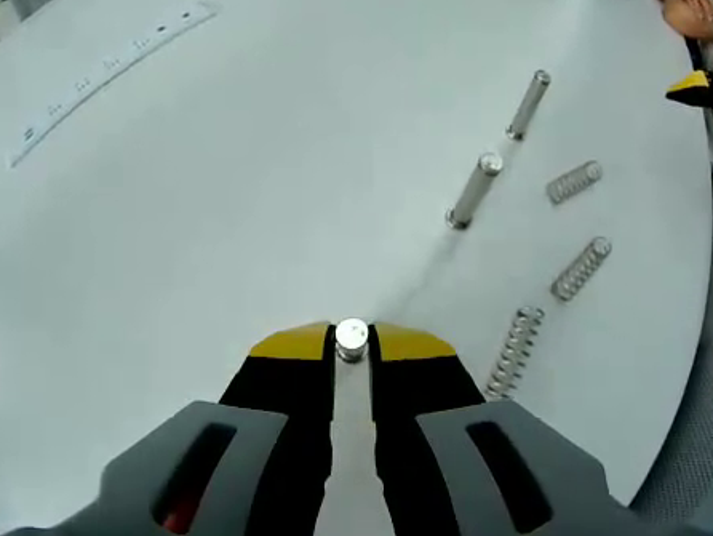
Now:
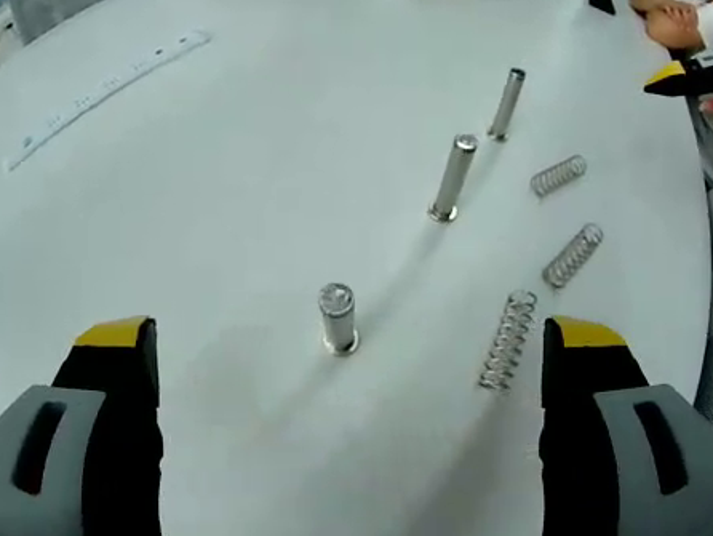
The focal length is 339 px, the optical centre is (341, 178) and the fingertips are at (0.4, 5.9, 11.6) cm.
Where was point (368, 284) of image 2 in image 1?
[382, 293]
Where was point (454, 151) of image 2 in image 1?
[478, 170]
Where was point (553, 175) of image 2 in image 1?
[569, 181]
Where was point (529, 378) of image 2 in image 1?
[530, 390]
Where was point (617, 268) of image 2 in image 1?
[622, 281]
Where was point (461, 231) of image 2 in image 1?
[476, 239]
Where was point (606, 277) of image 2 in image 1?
[611, 291]
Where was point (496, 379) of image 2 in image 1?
[501, 390]
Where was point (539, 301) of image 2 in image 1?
[546, 316]
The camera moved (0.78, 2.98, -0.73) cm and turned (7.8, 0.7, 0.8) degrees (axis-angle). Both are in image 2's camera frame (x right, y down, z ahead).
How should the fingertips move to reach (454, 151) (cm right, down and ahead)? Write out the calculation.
Match in image 1: (478, 170)
Lens distortion: small
Corrected for the turn = (478, 170) rotated by (-7.8, -0.7, -0.8) degrees = (474, 214)
Parallax in y = 214 - 151 = 63 px
Pixels from centre = 214 - 178 = 36 px
Depth = (focal length * move down - pixels from centre * move ahead) / parallax = (339 * 2.98 - 36 * (-0.73)) / 63 = (1010.22 - (-26.28)) / 63 = 1036.5 / 63 = 16.5 cm
Right of the camera ~ 5.8 cm
Down from the camera ~ -1.4 cm
Offset = (right, down, depth) - fingertips = (5.8, -1.4, 16.5) - (0.4, 5.9, 11.6) = (5.4, -7.3, 4.9) cm
If I closed now, would that point be between the fingertips? no
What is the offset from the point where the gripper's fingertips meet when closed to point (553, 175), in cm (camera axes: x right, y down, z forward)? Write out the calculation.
Match in image 1: (569, 181)
Lens distortion: large, but it mostly cancels out here
Corrected for the turn = (569, 181) rotated by (-7.8, -0.7, -0.8) degrees = (566, 224)
Parallax in y = 224 - 175 = 49 px
Pixels from centre = 224 - 178 = 46 px
Depth = (focal length * move down - pixels from centre * move ahead) / parallax = (339 * 2.98 - 46 * (-0.73)) / 49 = (1010.22 - (-33.58)) / 49 = 1043.8 / 49 = 21.3 cm
Right of the camera ~ 15.6 cm
Down from the camera ~ -0.2 cm
Offset = (right, down, depth) - fingertips = (15.6, -0.2, 21.3) - (0.4, 5.9, 11.6) = (15.2, -6.1, 9.7) cm
If I closed now, would that point be between the fingertips? no
